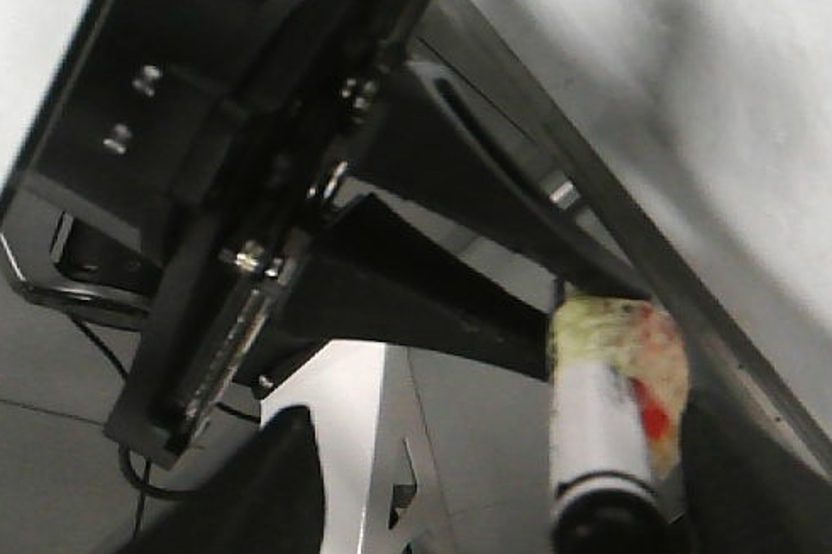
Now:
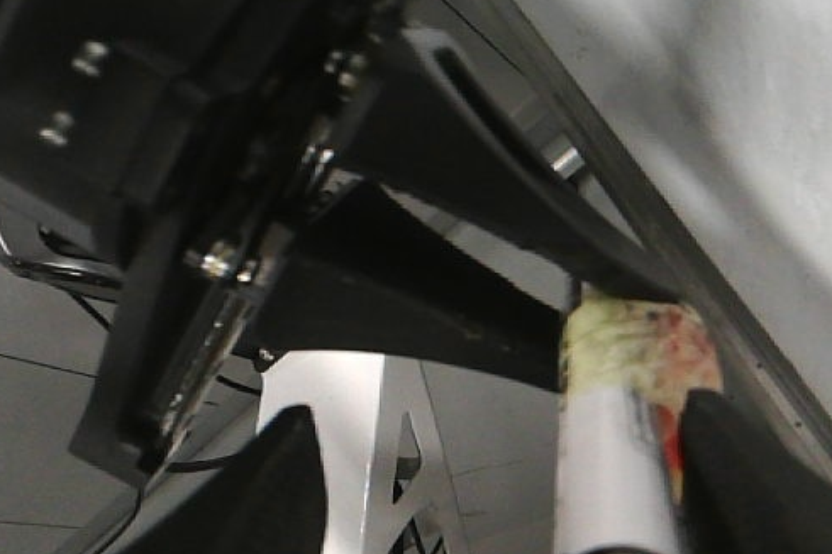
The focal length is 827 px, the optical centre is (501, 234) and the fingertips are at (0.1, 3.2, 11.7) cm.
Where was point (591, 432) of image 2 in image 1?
[578, 395]
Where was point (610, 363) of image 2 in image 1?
[592, 345]
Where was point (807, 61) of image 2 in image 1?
[768, 82]
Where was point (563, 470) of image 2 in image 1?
[556, 424]
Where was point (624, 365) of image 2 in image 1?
[603, 347]
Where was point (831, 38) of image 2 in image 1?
[788, 59]
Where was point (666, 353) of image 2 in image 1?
[640, 338]
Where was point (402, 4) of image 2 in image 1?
[406, 40]
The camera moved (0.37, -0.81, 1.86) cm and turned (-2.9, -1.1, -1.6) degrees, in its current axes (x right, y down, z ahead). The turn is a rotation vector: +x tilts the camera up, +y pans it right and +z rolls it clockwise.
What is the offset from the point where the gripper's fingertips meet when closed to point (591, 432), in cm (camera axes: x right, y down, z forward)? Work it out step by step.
Same point in image 1: (578, 395)
Lens distortion: small
With the camera's turn undone = (578, 395) rotated by (2.9, 1.1, 1.6) degrees = (589, 354)
Parallax in y = 354 - 432 = -78 px
Pixels from centre = 354 - 234 = 120 px
Depth = (focal length * move down - pixels from centre * move ahead) / parallax = (827 * (-0.81) - 120 * 1.86) / (-78) = (-669.87 - 223.2) / (-78) = -893.07 / (-78) = 11.4 cm
Right of the camera = (x - centre x) * depth / focal length = (591 - 501) * 11.4 / 827 = 1.2 cm
Down from the camera = (y - centre y) * depth / focal length = (432 - 234) * 11.4 / 827 = 2.7 cm
Offset = (right, down, depth) - fingertips = (1.2, 2.7, 11.4) - (0.1, 3.2, 11.7) = (1.1, -0.5, -0.3) cm
Between the fingers? yes
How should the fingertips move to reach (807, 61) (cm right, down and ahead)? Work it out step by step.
Same point in image 1: (768, 82)
Lens distortion: small, but the parallax is too slight for a reliable depth
Depth by eye ≈ 19.6 cm
Right of the camera = (x - centre x) * depth / focal length = (807 - 501) * 19.6 / 827 = 7.3 cm
Down from the camera = (y - centre y) * depth / focal length = (61 - 234) * 19.6 / 827 = -4.1 cm
Offset = (right, down, depth) - fingertips = (7.3, -4.1, 19.6) - (0.1, 3.2, 11.7) = (7.2, -7.3, 7.9) cm
Between the fingers? no
